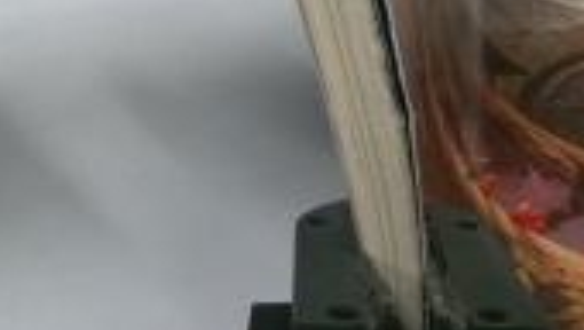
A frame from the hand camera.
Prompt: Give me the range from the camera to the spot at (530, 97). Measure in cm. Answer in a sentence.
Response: The z-distance from the camera to the spot at (530, 97) is 20.9 centimetres.

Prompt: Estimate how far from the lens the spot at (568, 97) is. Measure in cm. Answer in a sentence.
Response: From the lens, the spot at (568, 97) is about 20.8 centimetres away.

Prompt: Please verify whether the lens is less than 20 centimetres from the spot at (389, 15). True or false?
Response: True

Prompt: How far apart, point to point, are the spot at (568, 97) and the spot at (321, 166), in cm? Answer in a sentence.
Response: The Euclidean distance from the spot at (568, 97) to the spot at (321, 166) measures 7.2 centimetres.

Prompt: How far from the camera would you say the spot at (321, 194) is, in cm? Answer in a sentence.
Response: Seen from the camera, the spot at (321, 194) lies at a depth of 20.4 centimetres.

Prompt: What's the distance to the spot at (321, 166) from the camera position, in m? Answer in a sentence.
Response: From the lens, the spot at (321, 166) is about 0.214 metres away.

